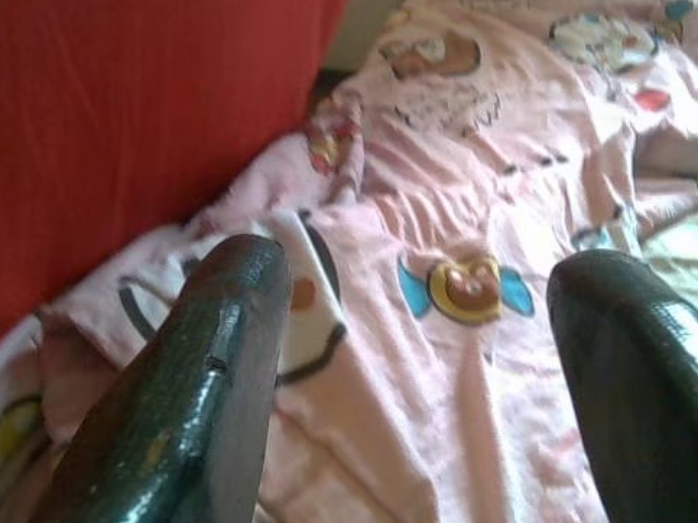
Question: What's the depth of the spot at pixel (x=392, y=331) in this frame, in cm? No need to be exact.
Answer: ~45 cm

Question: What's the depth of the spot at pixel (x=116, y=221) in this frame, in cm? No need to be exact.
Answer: ~49 cm

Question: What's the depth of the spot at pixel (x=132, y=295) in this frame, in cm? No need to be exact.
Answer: ~41 cm

